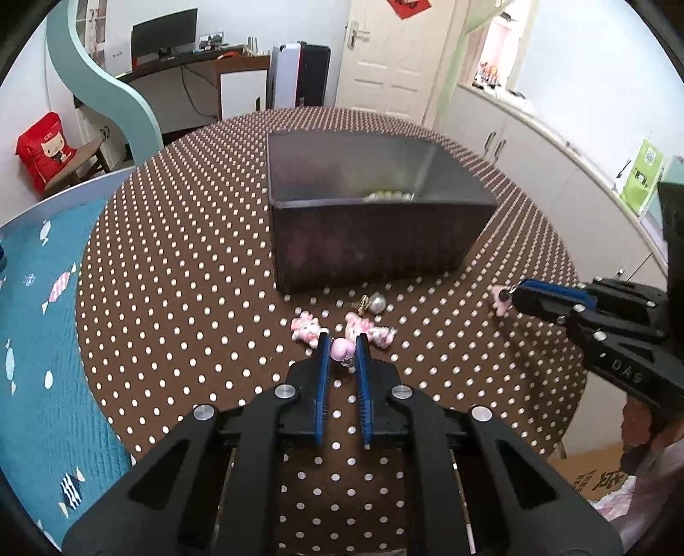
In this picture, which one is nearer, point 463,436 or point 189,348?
point 463,436

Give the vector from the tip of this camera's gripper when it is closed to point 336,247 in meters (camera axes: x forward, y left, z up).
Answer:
(0.010, 0.003, 0.050)

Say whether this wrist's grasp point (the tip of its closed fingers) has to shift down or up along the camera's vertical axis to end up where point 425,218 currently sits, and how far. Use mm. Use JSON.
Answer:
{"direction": "up", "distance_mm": 67}

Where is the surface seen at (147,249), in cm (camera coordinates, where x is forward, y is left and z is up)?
(16.6, 15.6, 2.1)

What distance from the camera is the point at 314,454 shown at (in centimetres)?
10.5

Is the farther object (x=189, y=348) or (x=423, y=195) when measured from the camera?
(x=423, y=195)

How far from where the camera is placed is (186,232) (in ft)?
0.592

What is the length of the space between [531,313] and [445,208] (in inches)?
3.46

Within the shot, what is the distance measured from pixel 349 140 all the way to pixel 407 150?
0.174 ft

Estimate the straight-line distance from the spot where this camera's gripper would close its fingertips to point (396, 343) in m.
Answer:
0.038

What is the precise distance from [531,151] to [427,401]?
1071mm

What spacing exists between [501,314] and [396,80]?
2246mm

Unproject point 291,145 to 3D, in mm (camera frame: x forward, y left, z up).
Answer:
(174, 38, 96)

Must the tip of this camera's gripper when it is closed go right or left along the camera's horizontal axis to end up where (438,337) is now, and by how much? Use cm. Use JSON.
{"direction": "right", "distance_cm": 6.1}

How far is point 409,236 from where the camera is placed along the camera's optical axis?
14.8 cm

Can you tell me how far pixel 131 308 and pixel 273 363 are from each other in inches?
4.24

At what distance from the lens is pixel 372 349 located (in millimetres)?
146

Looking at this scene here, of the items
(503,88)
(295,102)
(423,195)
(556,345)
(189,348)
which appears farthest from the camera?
(295,102)

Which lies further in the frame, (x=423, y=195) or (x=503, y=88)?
(x=503, y=88)

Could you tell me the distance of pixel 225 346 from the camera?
0.435ft

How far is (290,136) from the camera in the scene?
16.8 cm

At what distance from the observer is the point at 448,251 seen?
17.2cm

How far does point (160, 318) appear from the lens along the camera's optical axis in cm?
13.4

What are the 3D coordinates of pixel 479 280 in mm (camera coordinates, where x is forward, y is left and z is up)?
(194, -111, -4)

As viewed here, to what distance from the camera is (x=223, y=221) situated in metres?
0.194

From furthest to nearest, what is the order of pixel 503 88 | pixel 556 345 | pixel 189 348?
pixel 503 88
pixel 556 345
pixel 189 348

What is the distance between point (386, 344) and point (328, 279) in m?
0.053
